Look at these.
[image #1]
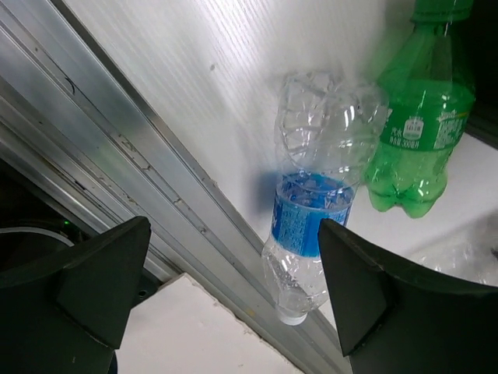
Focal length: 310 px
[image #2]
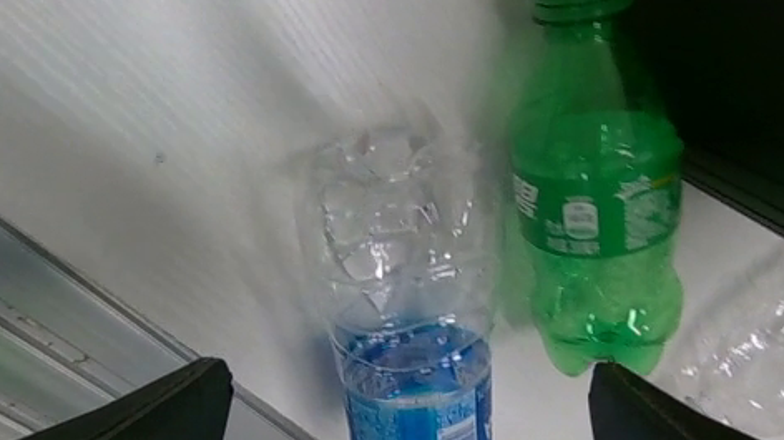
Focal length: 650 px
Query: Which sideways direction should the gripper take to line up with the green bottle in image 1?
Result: right
